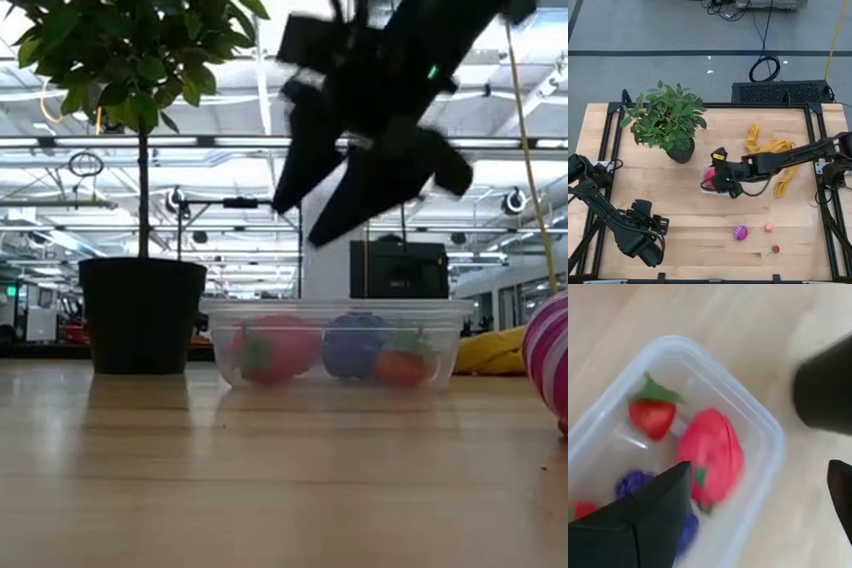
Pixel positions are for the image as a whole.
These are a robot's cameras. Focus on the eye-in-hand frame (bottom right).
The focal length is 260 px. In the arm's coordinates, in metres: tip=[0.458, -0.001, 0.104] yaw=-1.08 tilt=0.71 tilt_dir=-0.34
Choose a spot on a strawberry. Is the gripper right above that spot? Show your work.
Strawberry: at (652, 416)
Spot straight below the gripper: (673, 461)
Error right in the image ≈ -0.026 m
Error up in the image ≈ 0.031 m
Image right, in the arm's axes = (cos(yaw), sin(yaw)) = (cos(-1.08), sin(-1.08)) = (0.471, -0.882)
Image up, in the arm's axes = (-sin(yaw), cos(yaw)) = (0.882, 0.471)
Move = error right × image right + error up × image up = -0.026 × (0.471, -0.882) + 0.031 × (0.882, 0.471) = (0.015, 0.038) m
Target = tip + move = (0.458, -0.001) + (0.015, 0.038) = (0.473, 0.037) m
Distance to move = √(0.015² + 0.038²) = 0.041 m
Lined up (within 0.02 m)? 0.041 ≥ 0.02, so no
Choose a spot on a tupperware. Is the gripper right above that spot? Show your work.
Tupperware: at (754, 438)
Spot straight below the gripper: (673, 461)
Error right in the image ≈ 0.079 m
Error up in the image ≈ 0.020 m
Image right, in the arm's axes = (cos(yaw), sin(yaw)) = (cos(-1.08), sin(-1.08)) = (0.471, -0.882)
Image up, in the arm's axes = (-sin(yaw), cos(yaw)) = (0.882, 0.471)
Move = error right × image right + error up × image up = 0.079 × (0.471, -0.882) + 0.020 × (0.882, 0.471) = (0.055, -0.060) m
Target = tip + move = (0.458, -0.001) + (0.055, -0.060) = (0.513, -0.061) m
Distance to move = √(0.055² + (-0.060)²) = 0.081 m
Lined up (within 0.02 m)? 0.081 ≥ 0.02, so no
